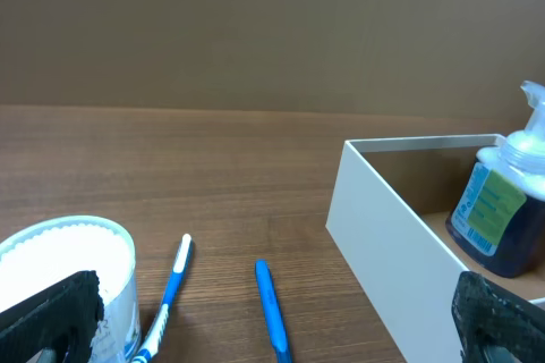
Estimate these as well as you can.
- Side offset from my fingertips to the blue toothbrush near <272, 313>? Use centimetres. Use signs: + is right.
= -0.5
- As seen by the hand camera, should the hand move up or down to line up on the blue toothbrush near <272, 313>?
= down
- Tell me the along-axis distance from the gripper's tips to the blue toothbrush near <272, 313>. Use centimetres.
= 12.3
